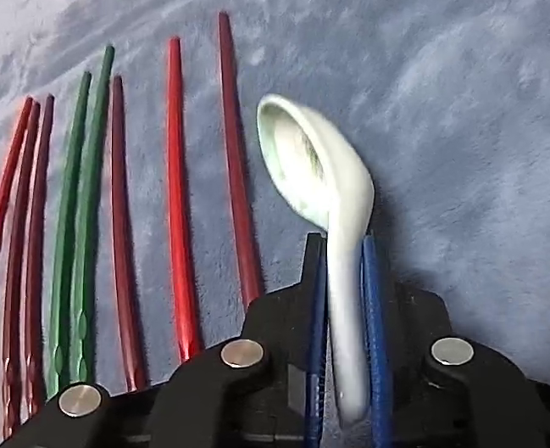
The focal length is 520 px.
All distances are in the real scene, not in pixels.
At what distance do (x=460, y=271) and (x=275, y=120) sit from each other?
72mm

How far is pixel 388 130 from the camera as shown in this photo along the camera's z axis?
16.8cm

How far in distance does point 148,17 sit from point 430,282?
20.0 centimetres

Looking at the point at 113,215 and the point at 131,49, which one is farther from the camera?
the point at 131,49

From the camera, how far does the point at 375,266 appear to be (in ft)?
0.353

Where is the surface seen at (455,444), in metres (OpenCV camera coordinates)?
(0.026, 0.034, 0.072)

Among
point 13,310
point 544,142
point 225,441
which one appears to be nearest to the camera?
point 225,441

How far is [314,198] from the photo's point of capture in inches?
5.91

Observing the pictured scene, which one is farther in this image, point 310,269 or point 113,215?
point 113,215

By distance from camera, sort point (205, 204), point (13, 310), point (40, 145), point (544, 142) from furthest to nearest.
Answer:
point (40, 145)
point (13, 310)
point (205, 204)
point (544, 142)

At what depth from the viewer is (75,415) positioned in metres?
0.073

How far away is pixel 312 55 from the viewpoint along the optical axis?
0.194 meters

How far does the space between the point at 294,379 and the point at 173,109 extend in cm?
15.4

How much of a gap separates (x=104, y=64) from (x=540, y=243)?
0.217 meters

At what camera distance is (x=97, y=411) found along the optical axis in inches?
2.91

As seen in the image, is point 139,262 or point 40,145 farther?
point 40,145

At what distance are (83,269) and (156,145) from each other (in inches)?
2.34

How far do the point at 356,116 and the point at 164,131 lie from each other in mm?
85

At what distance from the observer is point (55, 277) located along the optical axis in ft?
0.669

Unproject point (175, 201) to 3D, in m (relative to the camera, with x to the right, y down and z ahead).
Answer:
(-0.036, -0.007, 0.190)

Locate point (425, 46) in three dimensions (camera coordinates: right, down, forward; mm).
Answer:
(53, -62, 173)

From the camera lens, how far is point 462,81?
0.162 m

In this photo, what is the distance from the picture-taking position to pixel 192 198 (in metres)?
0.194
